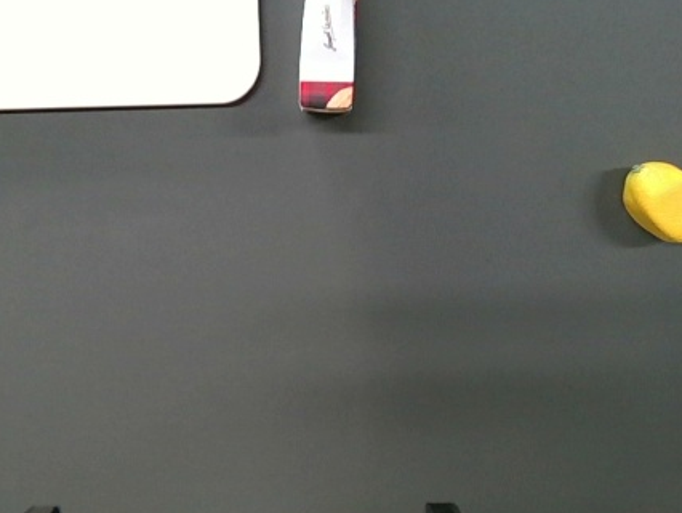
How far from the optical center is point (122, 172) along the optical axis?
1.780ft

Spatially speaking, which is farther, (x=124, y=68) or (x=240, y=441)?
(x=240, y=441)

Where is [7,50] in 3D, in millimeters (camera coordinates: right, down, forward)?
(-283, -175, 516)

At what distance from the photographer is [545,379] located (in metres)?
0.607

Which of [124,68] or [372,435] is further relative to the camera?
[372,435]

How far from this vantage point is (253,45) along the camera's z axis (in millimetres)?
530

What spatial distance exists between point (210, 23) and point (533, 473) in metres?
0.520

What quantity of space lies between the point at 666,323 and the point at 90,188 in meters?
0.545

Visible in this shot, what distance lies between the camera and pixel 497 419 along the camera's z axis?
611 mm

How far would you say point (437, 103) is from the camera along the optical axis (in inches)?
21.89

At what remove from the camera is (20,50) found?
517 mm

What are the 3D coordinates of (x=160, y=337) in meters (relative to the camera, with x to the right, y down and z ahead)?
(-0.171, 0.077, 0.574)

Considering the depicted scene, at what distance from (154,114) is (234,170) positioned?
8.4cm

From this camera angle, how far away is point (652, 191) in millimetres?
560

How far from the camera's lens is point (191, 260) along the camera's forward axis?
56.3 cm

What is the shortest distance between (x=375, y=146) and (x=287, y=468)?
32.4cm

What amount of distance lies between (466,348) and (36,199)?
1.379 ft

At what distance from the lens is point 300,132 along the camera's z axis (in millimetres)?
550

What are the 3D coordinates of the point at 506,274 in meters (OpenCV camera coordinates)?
(0.151, 0.018, 0.587)

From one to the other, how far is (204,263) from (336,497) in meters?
0.274
